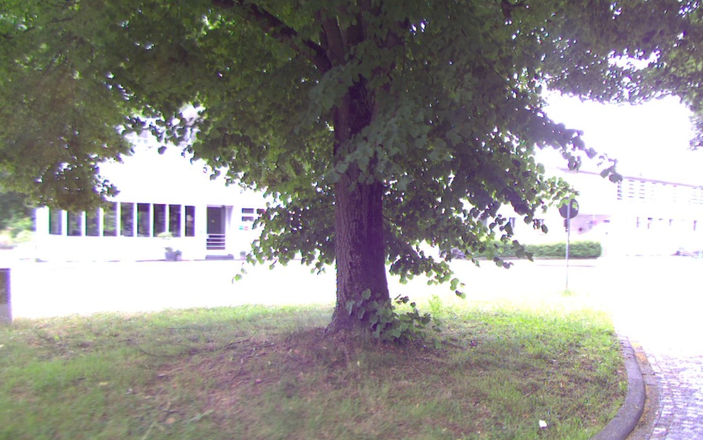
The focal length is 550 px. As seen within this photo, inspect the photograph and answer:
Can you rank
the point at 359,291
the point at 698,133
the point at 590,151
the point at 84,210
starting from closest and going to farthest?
the point at 590,151 → the point at 359,291 → the point at 84,210 → the point at 698,133

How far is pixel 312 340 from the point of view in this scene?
242 inches

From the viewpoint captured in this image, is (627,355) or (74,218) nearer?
(627,355)

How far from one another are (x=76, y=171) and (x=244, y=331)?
9.43ft

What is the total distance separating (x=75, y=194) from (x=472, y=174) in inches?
203

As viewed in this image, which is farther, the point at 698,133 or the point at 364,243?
the point at 698,133

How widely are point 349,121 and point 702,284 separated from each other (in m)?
17.2

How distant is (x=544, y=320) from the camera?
9325mm

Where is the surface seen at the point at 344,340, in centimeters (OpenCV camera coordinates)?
(-6, 130, 619)

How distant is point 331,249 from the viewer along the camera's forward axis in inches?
296

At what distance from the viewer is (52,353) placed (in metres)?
6.73

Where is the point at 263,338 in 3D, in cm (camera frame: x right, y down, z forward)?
(-110, 146, 719)

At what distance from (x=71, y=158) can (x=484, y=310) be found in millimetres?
6979

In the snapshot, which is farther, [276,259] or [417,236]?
[276,259]

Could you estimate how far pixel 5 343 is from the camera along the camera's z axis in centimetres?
721

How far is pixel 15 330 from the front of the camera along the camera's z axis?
820 centimetres

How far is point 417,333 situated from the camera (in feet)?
21.3

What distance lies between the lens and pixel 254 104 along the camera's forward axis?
229 inches

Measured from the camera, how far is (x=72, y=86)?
7214mm

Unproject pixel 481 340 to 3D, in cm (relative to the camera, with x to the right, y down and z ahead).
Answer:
(177, 158, 728)

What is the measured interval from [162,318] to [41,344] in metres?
2.04

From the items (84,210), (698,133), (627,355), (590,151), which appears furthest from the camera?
(698,133)

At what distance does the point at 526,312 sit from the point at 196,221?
20399 mm
